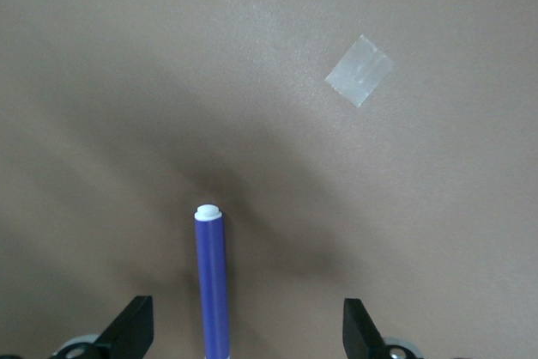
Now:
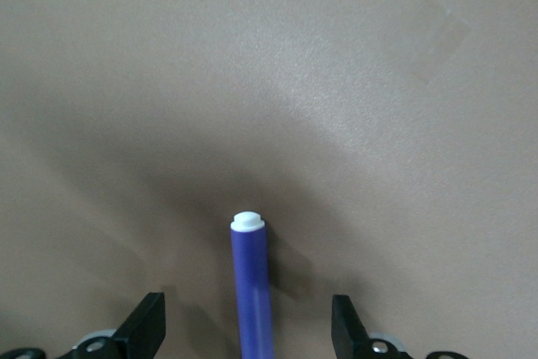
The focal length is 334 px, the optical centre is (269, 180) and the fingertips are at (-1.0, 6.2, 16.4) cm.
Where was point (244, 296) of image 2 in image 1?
[204, 280]
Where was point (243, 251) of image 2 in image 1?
[204, 237]
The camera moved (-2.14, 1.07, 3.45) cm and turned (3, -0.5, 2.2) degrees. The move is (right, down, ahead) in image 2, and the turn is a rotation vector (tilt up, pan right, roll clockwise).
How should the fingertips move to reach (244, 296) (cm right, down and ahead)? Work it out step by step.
Same point in image 1: (204, 280)
Lens distortion: small
Without the rotation = (204, 280) rotated by (-3, 0.5, -2.2) degrees = (210, 302)
Parallax in x = 210 − 244 = -34 px
Pixels from centre = 210 − 269 = -59 px
Depth = (focal length × move right − pixels from centre × move ahead) ÷ parallax = (334 × (-2.14) − (-59) × 3.45) ÷ (-34) = (-714.76 − (-203.55)) ÷ (-34) = -511.21 ÷ (-34) = 15.0 cm
Right of the camera = (x − centre x) × depth ÷ focal length = (244 − 269) × 15.0 ÷ 334 = -1.1 cm
Down from the camera = (y − centre y) × depth ÷ focal length = (296 − 180) × 15.0 ÷ 334 = 5.2 cm
Offset = (right, down, depth) − fingertips = (-1.1, 5.2, 15.0) − (-1.0, 6.2, 16.4) = (-0.1, -1.0, -1.4) cm
Is that point where the fingertips would close? maybe
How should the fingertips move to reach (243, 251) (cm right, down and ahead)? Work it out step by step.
Same point in image 1: (204, 237)
Lens distortion: small
Without the rotation = (204, 237) rotated by (-3, 0.5, -2.2) degrees = (209, 257)
Parallax in x = 209 − 243 = -34 px
Pixels from centre = 209 − 269 = -60 px
Depth = (focal length × move right − pixels from centre × move ahead) ÷ parallax = (334 × (-2.14) − (-60) × 3.45) ÷ (-34) = (-714.76 − (-207)) ÷ (-34) = -507.76 ÷ (-34) = 14.9 cm
Right of the camera = (x − centre x) × depth ÷ focal length = (243 − 269) × 14.9 ÷ 334 = -1.2 cm
Down from the camera = (y − centre y) × depth ÷ focal length = (251 − 180) × 14.9 ÷ 334 = 3.2 cm
Offset = (right, down, depth) − fingertips = (-1.2, 3.2, 14.9) − (-1.0, 6.2, 16.4) = (-0.2, -3.0, -1.5) cm
Is that point where the fingertips would close? no
